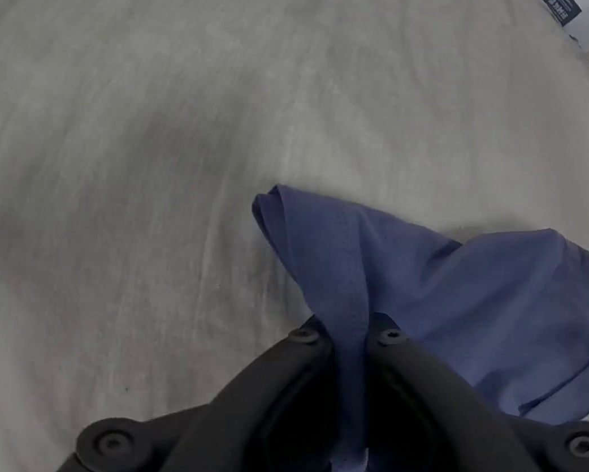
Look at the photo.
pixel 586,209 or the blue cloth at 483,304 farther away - Pixel 586,209.
